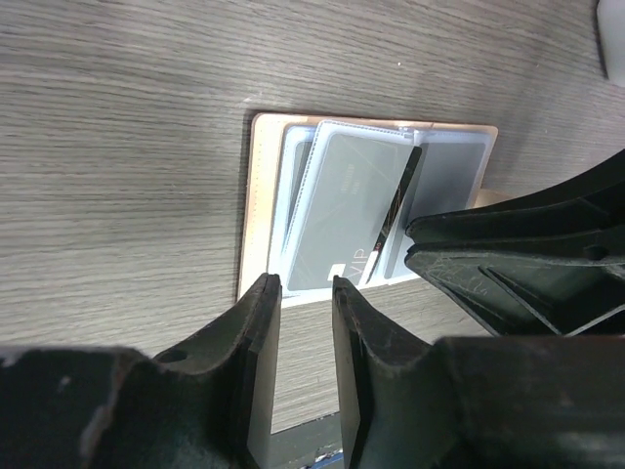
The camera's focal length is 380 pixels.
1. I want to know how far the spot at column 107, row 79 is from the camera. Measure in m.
0.128 metres
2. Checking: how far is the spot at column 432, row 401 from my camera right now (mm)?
41 millimetres
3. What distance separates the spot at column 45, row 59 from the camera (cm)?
11.7 centimetres
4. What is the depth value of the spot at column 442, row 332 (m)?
0.323 metres
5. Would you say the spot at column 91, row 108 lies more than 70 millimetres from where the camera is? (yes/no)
yes
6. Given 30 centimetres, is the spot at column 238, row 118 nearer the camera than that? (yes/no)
yes
